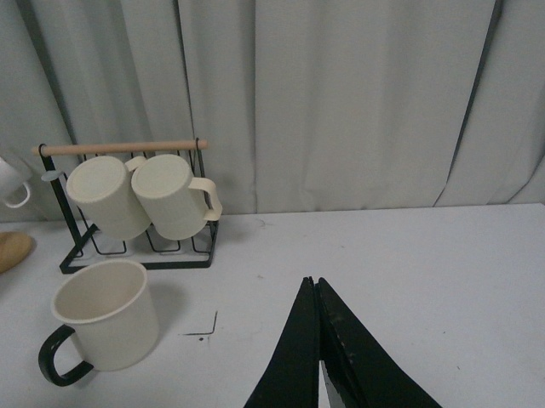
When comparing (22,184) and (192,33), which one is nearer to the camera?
(192,33)

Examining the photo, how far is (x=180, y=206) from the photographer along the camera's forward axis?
0.431m

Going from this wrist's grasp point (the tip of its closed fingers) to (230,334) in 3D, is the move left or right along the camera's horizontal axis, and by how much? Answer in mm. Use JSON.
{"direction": "left", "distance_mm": 59}

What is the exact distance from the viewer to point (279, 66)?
470mm

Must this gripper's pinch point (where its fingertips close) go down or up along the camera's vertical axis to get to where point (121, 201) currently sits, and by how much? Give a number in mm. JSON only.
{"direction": "up", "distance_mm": 31}

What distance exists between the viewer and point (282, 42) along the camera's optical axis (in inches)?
17.79

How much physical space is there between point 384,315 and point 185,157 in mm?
355

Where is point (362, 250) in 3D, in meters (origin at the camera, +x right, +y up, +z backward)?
(0.143, -0.068, -0.542)

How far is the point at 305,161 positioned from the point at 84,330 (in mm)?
392

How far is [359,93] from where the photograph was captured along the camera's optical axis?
50.3 centimetres

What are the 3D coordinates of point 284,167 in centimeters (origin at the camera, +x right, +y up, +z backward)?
(2.0, 6.8, -57.3)

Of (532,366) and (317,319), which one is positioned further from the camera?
(532,366)

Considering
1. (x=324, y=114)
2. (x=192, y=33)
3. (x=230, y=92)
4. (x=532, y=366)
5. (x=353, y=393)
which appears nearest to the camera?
(x=353, y=393)

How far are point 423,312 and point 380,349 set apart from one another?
0.411 metres

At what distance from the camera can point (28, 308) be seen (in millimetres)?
448

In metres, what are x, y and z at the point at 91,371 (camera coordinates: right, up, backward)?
(-0.198, -0.178, -0.367)

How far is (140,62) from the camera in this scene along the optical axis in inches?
17.80

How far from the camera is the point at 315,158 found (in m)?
0.567

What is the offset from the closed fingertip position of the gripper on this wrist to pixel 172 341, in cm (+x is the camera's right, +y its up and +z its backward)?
(-12.7, -13.5, -29.8)

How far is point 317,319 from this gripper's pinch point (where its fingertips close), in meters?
0.022

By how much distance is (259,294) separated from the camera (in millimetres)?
462

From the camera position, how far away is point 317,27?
1.466 ft

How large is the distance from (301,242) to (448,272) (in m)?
0.225

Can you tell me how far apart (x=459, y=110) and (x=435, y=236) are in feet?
0.674

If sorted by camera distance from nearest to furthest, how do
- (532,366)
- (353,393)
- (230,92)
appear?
(353,393) → (532,366) → (230,92)

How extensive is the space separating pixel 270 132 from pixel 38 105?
0.339 meters

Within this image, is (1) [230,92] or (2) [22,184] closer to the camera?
(1) [230,92]
